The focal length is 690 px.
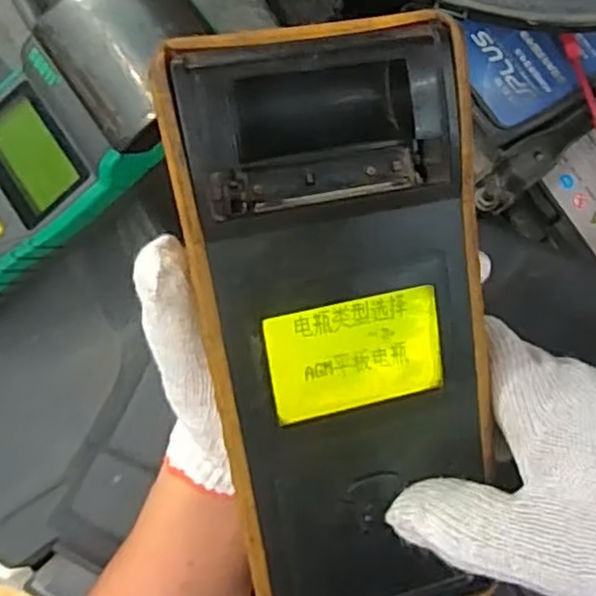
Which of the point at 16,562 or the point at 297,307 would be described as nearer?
the point at 297,307

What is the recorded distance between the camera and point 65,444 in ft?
1.43

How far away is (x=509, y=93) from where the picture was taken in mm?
470

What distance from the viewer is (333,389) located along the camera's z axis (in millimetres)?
269

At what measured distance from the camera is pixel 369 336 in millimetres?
262

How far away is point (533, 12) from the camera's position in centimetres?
37.1

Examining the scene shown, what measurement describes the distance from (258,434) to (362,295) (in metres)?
0.06

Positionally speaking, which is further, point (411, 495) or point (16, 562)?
point (16, 562)

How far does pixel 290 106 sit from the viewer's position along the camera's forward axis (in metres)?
0.25

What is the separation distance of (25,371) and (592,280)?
0.33 meters

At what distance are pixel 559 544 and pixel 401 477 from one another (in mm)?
67

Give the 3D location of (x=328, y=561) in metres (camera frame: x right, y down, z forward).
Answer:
(0.015, 0.100, 0.297)

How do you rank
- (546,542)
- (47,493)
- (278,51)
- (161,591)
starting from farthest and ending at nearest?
(47,493) → (161,591) → (546,542) → (278,51)

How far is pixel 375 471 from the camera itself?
11.26 inches

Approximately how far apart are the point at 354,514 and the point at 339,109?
156 millimetres

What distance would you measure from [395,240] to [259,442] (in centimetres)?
8.8

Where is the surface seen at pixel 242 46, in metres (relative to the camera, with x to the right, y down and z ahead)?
(-0.018, -0.081, 0.219)

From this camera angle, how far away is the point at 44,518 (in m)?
0.43

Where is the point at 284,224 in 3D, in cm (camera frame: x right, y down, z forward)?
(-0.4, -2.5, 23.6)

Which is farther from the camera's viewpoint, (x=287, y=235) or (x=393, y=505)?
(x=393, y=505)

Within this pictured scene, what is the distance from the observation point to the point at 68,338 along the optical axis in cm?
43.8

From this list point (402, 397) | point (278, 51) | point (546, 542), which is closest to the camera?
point (278, 51)

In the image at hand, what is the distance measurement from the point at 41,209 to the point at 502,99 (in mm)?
302
